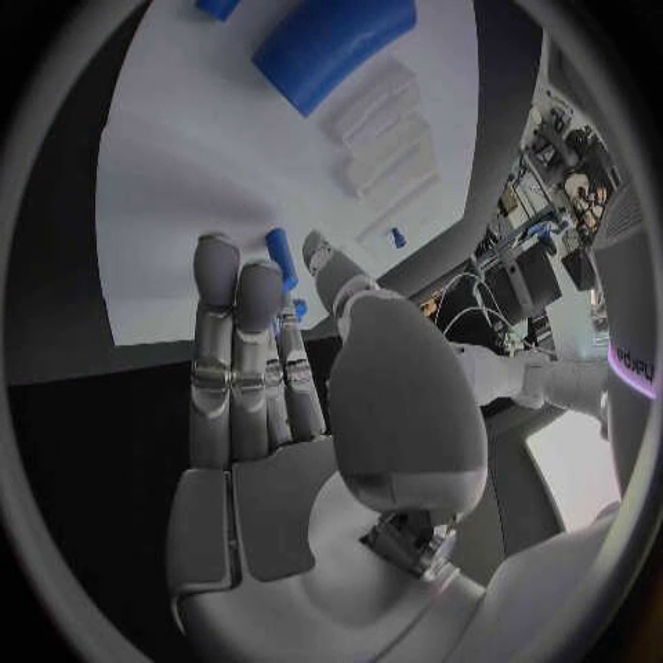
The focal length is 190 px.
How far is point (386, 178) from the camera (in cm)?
13.8
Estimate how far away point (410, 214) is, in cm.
19.6
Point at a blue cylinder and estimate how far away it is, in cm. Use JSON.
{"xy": [276, 241], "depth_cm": 13.0}
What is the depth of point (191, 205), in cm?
8.5
